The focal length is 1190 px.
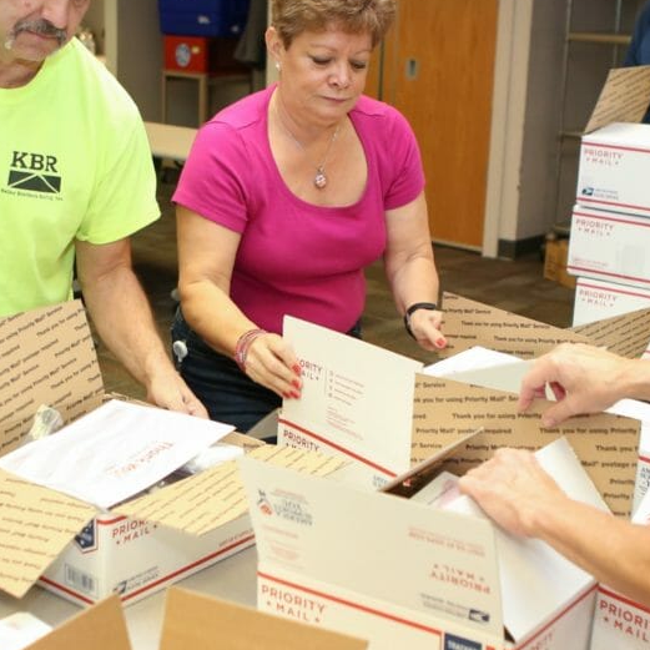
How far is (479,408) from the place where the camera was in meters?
1.36

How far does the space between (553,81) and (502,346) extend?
16.9 feet

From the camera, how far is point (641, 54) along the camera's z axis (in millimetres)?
3069

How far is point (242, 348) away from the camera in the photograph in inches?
72.0

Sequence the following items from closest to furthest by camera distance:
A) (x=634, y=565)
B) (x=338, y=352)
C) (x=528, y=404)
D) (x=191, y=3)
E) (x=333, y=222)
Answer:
(x=634, y=565) < (x=528, y=404) < (x=338, y=352) < (x=333, y=222) < (x=191, y=3)

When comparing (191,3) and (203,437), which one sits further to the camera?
(191,3)

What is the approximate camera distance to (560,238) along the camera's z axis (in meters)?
6.38

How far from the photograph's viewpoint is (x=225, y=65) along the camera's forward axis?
8.36m

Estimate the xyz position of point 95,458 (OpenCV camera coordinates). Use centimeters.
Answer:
(-29, 17, 152)

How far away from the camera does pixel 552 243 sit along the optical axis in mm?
6307

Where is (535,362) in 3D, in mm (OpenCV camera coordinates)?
(245, 44, 1380)

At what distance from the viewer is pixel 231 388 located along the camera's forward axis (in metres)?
2.16

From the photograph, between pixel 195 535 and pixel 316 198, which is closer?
pixel 195 535

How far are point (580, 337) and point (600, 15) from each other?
5477 mm

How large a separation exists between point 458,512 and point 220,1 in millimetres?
7161

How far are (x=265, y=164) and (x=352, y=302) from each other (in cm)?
31

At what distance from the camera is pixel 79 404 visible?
169cm

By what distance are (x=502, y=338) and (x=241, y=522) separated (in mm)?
450

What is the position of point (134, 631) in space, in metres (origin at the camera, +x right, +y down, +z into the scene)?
(-0.22, 0.36, 1.38)

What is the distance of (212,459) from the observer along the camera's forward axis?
155 cm

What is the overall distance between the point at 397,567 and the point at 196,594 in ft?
0.69

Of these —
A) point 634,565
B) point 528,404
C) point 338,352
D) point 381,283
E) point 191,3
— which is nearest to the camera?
point 634,565

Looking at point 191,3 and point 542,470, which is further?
point 191,3
